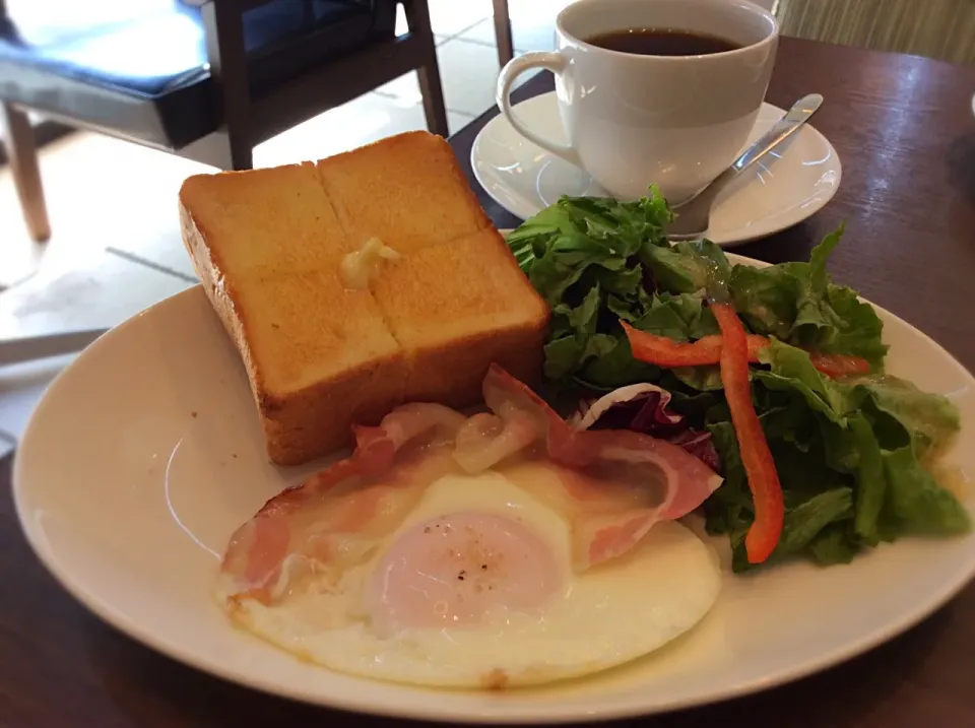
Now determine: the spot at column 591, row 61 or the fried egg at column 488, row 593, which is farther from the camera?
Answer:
the spot at column 591, row 61
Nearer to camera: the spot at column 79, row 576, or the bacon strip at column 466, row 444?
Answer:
the spot at column 79, row 576
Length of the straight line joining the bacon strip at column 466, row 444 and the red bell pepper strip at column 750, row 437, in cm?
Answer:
7 cm
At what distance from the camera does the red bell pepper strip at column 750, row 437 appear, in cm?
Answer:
33 cm
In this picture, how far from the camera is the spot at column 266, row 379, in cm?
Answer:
35 cm
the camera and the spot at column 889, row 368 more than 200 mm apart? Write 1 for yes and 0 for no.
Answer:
1
